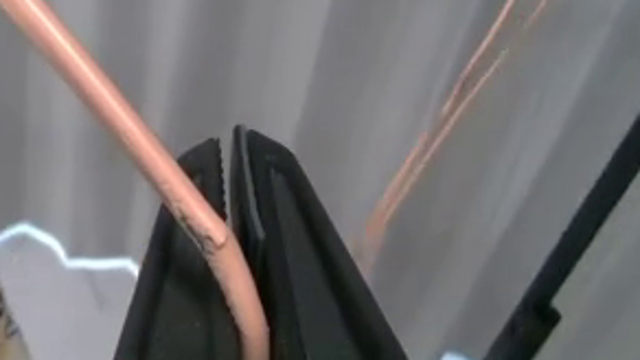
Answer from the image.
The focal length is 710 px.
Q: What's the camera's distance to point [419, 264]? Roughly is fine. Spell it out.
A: one hundred thirty-nine centimetres
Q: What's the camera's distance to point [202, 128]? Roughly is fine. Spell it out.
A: one hundred twenty-nine centimetres
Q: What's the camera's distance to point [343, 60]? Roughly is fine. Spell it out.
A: one hundred nineteen centimetres
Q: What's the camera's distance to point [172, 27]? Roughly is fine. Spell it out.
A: one hundred twenty centimetres
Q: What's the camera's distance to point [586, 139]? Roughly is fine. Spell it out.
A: one hundred nineteen centimetres
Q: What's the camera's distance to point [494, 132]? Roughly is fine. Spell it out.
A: one hundred twenty-one centimetres
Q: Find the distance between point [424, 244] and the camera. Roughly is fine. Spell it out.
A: one hundred thirty-six centimetres
